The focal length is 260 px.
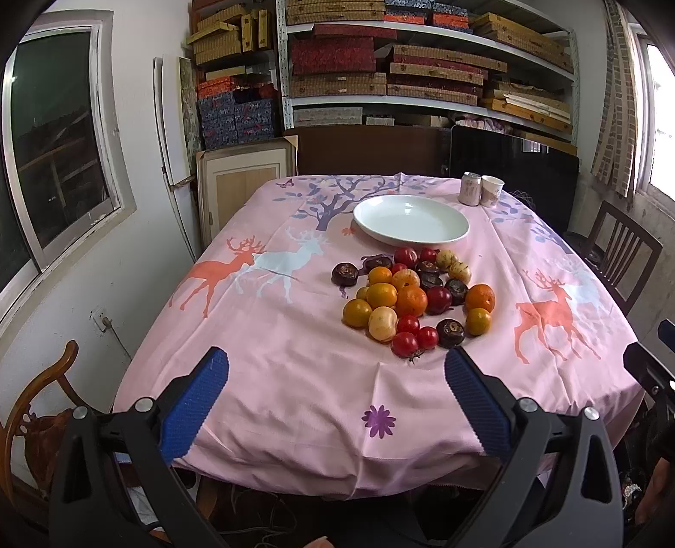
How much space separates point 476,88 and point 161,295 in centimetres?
219.3

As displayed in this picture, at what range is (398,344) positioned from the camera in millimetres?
299

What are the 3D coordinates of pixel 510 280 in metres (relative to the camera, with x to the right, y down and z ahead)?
(0.315, 0.012, 0.405)

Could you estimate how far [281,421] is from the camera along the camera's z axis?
230 millimetres

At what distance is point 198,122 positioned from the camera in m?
1.360

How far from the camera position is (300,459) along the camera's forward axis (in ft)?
0.671

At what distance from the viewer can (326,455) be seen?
205 millimetres

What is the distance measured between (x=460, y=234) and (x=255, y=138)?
4.681 ft

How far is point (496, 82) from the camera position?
1103mm

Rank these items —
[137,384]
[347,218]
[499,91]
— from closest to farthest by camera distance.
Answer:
1. [137,384]
2. [347,218]
3. [499,91]

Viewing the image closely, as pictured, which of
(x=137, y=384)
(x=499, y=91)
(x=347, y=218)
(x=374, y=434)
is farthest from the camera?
(x=499, y=91)

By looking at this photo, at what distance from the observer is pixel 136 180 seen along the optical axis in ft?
3.261

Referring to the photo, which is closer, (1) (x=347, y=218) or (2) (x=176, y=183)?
(1) (x=347, y=218)

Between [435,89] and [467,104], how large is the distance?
211mm

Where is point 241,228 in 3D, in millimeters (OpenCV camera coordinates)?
(-224, -108, 584)

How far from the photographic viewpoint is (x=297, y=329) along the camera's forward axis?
0.343 m

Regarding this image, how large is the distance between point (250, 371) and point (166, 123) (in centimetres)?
153.2

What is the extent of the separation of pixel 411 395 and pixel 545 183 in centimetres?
167.5

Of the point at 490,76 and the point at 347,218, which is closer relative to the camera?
the point at 347,218

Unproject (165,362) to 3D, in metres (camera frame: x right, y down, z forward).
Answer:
(-0.224, 0.115, 0.277)

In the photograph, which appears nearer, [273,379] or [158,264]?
[273,379]

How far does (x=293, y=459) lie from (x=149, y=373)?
8.48 inches

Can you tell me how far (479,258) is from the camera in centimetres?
46.9
